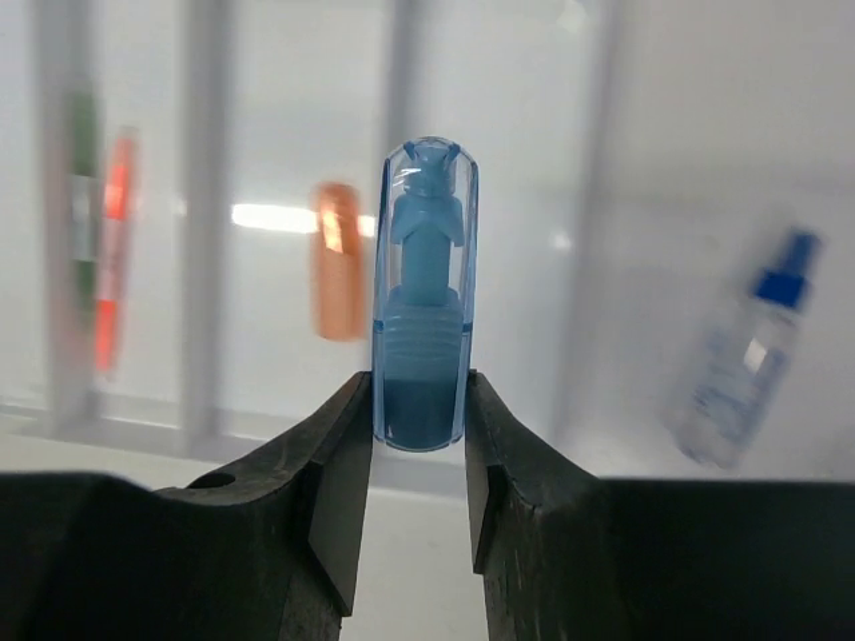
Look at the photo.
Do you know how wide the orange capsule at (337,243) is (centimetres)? about 2.7 cm
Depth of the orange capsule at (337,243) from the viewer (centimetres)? about 28.4 cm
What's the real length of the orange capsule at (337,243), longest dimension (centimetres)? about 8.5 cm
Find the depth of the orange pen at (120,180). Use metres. about 0.296 m
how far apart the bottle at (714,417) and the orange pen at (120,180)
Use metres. about 0.351 m
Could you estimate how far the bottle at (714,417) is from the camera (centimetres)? about 27.3 cm
